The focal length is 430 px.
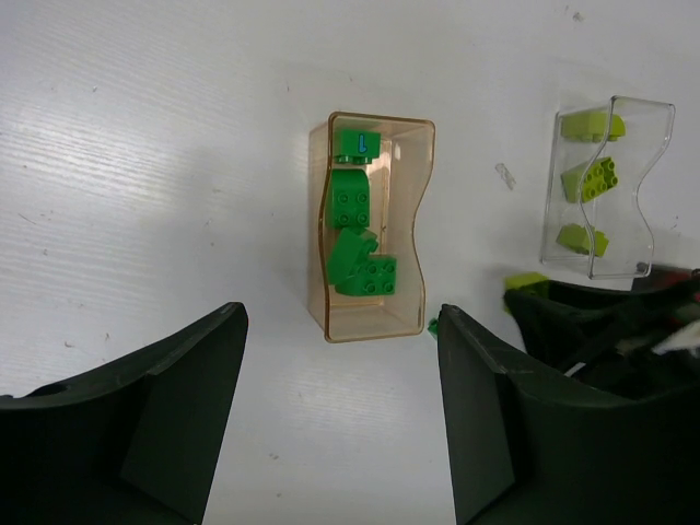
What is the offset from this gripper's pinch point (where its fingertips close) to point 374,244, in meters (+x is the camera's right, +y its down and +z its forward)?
(0.025, -0.033, 0.178)

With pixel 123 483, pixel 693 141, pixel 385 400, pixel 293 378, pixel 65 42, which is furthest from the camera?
pixel 693 141

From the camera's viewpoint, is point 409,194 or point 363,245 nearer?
point 363,245

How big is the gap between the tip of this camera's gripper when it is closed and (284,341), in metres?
0.226

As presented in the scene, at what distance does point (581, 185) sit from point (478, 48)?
165mm

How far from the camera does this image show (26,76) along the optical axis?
0.274 m

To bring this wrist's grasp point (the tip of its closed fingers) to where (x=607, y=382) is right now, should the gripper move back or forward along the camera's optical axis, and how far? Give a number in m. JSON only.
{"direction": "forward", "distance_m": 0.114}

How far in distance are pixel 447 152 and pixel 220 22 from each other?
211 millimetres

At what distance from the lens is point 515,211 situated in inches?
16.68

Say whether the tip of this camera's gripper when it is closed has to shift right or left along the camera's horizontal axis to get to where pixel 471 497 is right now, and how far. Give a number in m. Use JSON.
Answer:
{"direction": "right", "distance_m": 0.033}

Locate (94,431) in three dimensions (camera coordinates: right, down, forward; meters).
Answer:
(-0.040, 0.026, 0.067)

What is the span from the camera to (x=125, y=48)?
289 mm

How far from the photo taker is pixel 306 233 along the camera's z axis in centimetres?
35.5

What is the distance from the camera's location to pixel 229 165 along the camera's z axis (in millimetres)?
325

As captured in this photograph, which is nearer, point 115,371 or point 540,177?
point 115,371

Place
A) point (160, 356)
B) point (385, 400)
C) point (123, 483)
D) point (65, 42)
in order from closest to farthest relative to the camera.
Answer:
point (123, 483), point (160, 356), point (65, 42), point (385, 400)

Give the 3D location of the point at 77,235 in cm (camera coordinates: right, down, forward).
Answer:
(-19.1, -2.2, 29.8)

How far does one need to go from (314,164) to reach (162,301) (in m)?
0.159

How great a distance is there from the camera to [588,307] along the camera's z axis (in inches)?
12.28

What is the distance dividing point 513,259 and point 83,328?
0.383m

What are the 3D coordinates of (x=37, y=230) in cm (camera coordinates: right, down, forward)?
(-21.3, -2.5, 29.0)

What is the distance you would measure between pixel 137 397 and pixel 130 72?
28.8 cm

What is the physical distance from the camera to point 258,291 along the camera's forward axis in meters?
0.349

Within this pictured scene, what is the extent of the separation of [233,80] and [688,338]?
0.345 meters

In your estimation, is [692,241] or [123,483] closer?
[123,483]

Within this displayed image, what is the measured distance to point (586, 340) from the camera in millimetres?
267

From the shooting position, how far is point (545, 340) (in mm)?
305
